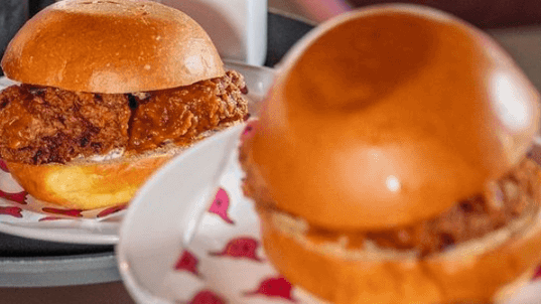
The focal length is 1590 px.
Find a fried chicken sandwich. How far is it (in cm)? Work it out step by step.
Location: (401, 166)
Endpoints: (313, 29), (490, 303)
Span in the image = sqrt((490 - 313)^2 + (303 - 29)^2) = 326 px
Physical span ≈ 11.7 cm
Distance = focal length * physical span / span in the image = 1590 * 11.7 / 326 = 57.1 cm
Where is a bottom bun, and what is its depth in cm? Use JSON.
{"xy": [410, 271], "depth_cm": 56.2}
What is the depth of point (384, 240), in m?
0.569
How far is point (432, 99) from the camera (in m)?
0.559
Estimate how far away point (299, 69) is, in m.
0.583
